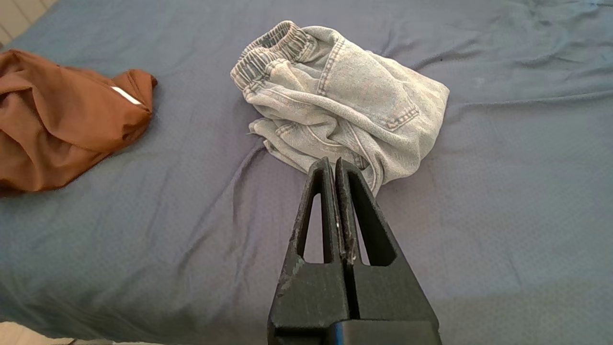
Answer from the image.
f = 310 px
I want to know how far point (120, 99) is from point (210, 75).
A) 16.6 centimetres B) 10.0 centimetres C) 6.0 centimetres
A
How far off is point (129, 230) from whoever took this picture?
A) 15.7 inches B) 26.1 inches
A
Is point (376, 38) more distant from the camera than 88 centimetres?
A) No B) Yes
A
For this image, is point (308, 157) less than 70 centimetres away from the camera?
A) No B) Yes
B
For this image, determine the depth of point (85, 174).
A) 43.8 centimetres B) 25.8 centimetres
A
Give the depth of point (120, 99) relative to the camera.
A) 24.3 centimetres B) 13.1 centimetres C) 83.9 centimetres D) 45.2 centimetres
D
